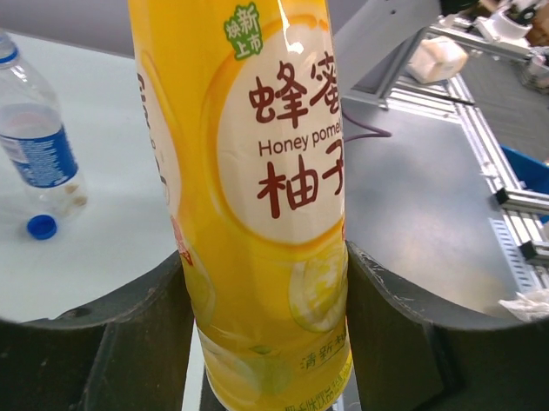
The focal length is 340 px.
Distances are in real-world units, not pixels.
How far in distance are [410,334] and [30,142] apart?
0.385 metres

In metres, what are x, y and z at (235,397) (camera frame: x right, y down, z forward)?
(-0.014, 0.071, 0.124)

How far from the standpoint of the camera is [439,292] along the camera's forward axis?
0.509 metres

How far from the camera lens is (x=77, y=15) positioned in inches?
25.55

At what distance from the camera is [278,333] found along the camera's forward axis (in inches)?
4.13

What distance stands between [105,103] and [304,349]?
0.587 m

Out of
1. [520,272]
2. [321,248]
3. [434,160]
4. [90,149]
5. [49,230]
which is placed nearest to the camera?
[321,248]

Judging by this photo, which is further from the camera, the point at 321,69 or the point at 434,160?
the point at 434,160

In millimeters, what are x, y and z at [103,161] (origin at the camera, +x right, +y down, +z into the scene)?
(-253, -66, 503)

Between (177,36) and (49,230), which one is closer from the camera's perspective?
(177,36)

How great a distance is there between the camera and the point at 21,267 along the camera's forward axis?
0.391m

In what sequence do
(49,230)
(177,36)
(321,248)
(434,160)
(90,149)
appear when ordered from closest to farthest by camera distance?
(177,36), (321,248), (49,230), (90,149), (434,160)

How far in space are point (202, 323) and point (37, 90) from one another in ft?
1.011

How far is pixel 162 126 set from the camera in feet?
0.277

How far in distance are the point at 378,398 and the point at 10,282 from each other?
43.4 cm

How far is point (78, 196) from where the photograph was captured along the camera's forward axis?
17.10 inches

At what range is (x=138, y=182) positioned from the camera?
0.496 metres

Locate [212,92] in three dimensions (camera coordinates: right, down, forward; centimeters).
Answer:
(-1.4, -2.6, 7.7)

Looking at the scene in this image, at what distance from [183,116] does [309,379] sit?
96 millimetres

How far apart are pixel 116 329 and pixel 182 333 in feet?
0.156

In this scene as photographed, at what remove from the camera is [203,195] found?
87mm

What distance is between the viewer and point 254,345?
0.107 meters

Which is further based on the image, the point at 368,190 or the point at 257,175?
the point at 368,190
